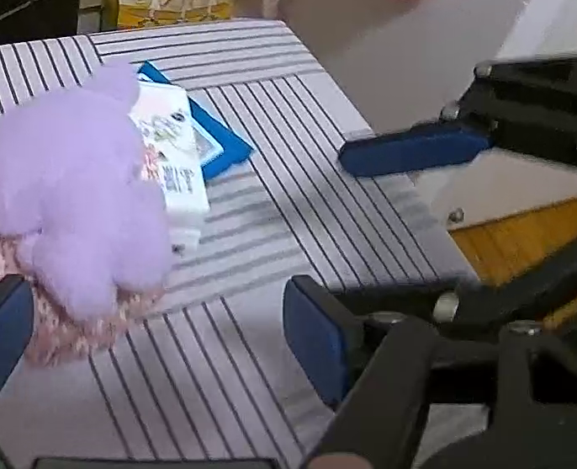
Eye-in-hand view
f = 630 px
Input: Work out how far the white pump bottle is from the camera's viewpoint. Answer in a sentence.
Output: No white pump bottle in view, so I can't say.
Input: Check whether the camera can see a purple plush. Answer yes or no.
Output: Yes
